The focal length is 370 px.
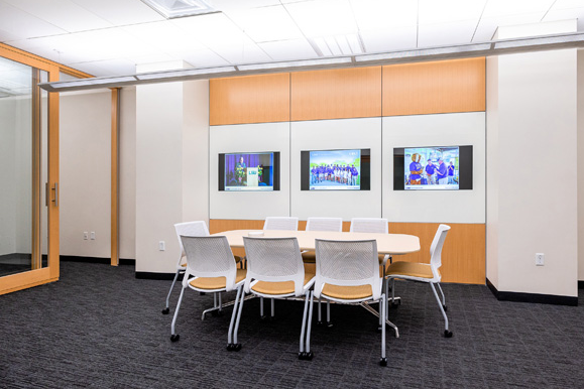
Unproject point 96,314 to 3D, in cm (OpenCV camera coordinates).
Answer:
(-206, 127, 386)

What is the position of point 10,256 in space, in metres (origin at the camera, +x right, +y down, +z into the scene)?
(-3.70, 0.82, 4.83)

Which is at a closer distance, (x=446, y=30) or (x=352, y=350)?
(x=352, y=350)

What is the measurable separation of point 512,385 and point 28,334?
3950 mm

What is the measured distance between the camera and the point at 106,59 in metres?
5.49

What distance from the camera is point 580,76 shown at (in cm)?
493

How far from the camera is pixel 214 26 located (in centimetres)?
438

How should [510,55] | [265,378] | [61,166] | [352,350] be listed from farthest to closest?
[61,166] > [510,55] > [352,350] > [265,378]

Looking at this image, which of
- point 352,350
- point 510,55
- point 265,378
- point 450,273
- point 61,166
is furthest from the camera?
point 61,166

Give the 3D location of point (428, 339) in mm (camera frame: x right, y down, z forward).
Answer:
(1186, 1260, 3172)

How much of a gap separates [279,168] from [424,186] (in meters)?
2.19

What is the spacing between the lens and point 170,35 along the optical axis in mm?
4667

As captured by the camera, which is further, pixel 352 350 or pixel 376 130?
pixel 376 130

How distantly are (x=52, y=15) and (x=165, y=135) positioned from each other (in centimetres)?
199

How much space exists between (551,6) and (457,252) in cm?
309

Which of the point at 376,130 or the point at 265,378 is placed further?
the point at 376,130

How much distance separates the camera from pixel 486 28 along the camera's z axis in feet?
14.3

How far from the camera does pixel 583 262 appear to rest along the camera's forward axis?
4.93 m

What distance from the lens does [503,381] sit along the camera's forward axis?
2.44 m

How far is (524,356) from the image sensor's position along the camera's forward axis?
2.82 m

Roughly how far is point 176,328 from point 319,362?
1.50m

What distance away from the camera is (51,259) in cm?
536

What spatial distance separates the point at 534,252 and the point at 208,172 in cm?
477
